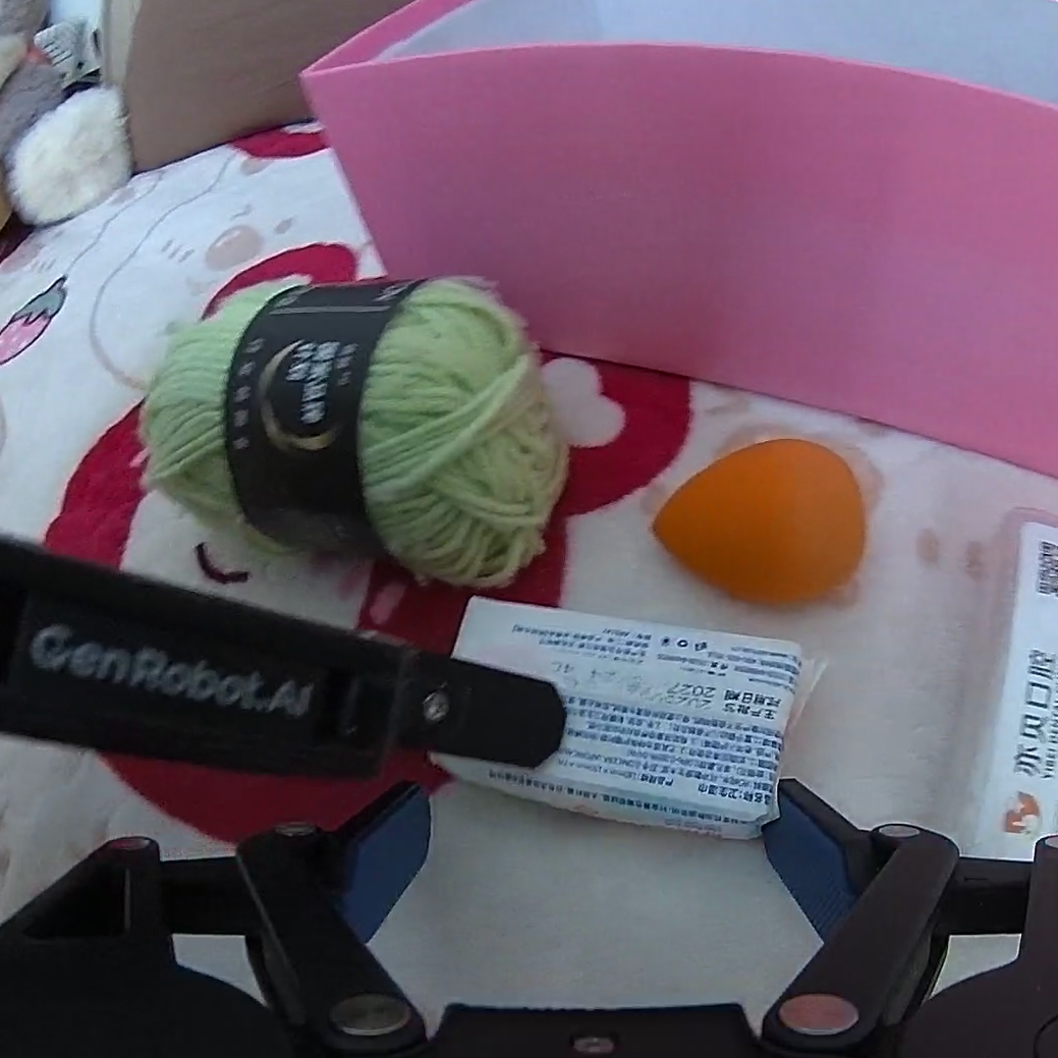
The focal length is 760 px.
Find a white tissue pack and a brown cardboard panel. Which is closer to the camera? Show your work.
White tissue pack: pixel (652, 725), depth ≈ 14.1 cm
Brown cardboard panel: pixel (214, 33), depth ≈ 35.2 cm
Compare the depths: 14.1 < 35.2
Closer: white tissue pack
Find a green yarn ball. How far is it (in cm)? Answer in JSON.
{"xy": [356, 430], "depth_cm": 15.6}
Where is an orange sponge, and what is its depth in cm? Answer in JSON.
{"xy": [764, 521], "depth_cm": 17.0}
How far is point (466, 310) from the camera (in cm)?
16.4
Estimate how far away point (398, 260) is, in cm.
22.6
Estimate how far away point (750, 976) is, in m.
0.14
